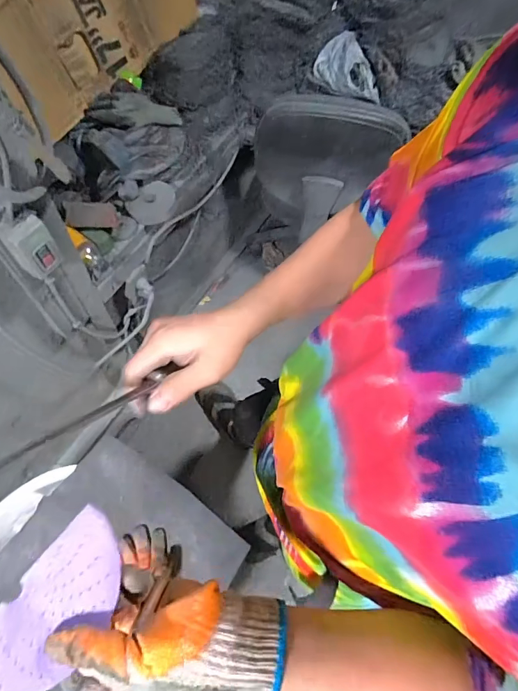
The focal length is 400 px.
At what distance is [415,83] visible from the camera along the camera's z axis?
1.002 meters

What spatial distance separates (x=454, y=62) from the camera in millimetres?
979

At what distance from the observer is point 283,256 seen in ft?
5.286

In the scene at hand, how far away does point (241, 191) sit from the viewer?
133.1cm

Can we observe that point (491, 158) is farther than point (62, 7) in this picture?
No

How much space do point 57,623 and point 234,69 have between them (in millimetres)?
1083

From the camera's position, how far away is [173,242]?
3.807 ft

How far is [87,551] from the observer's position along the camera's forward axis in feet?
0.953

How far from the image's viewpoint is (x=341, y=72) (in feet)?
3.266

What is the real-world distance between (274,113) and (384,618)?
92.9 centimetres

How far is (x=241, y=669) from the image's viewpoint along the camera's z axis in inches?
11.12

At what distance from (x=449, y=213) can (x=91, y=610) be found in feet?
1.213

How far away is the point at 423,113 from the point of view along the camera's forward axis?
98.8 cm

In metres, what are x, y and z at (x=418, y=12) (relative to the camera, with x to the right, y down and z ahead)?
(0.384, -0.807, 0.957)

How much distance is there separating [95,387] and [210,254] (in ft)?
1.944

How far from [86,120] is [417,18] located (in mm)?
834

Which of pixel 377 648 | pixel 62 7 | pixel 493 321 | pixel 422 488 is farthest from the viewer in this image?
pixel 62 7

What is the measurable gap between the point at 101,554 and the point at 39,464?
980 millimetres

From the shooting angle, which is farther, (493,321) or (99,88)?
(99,88)

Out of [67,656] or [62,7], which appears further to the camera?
[62,7]

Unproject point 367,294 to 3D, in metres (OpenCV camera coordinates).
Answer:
(0.077, -0.038, 0.291)

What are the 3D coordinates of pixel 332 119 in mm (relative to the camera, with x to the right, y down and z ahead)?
(166, -522, 907)

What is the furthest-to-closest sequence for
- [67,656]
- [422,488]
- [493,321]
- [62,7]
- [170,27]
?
[170,27] > [62,7] > [67,656] > [422,488] > [493,321]
